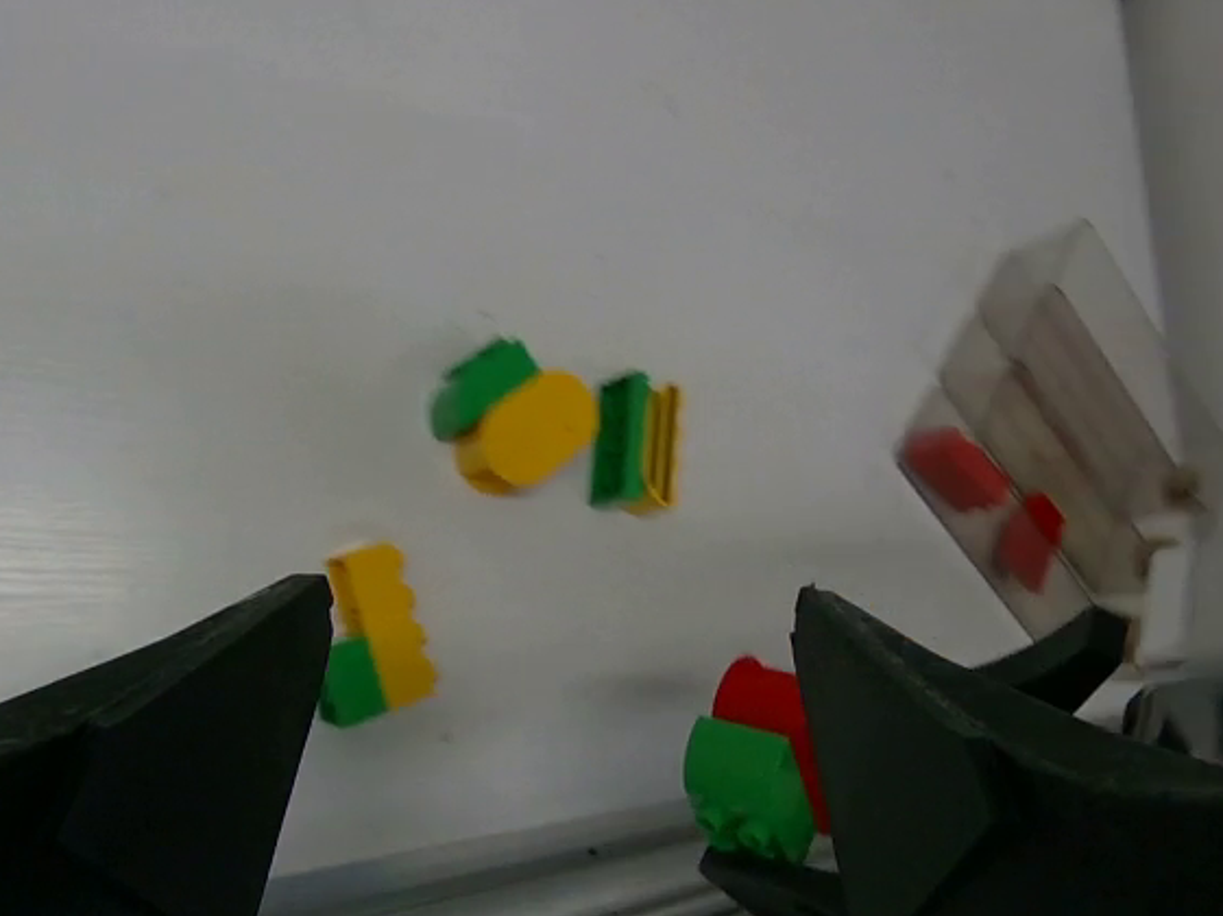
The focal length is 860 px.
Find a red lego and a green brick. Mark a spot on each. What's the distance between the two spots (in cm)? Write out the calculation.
Red lego: at (947, 459), depth ≈ 52.2 cm
Green brick: at (618, 463), depth ≈ 41.4 cm
Gap in the image plane ≈ 20.5 cm
Depth gap = 52.2 - 41.4 = 10.8 cm
Total distance = sqrt(gap in the image plane^2 + depth gap^2) = sqrt(20.5^2 + 10.8^2) = 23.2 cm
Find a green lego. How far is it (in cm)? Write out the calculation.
Location: (744, 781)
Opposite edges: (685, 778), (808, 800)
Apparent span = sqrt((808 - 685)^2 + (800 - 778)^2) = 125 px
Real span ≈ 3.9 cm
Distance = focal length * real span / apparent span = 860 * 3.9 / 125 = 26.8 cm
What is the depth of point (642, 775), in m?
0.421
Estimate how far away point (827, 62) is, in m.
0.558
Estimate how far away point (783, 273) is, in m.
0.513
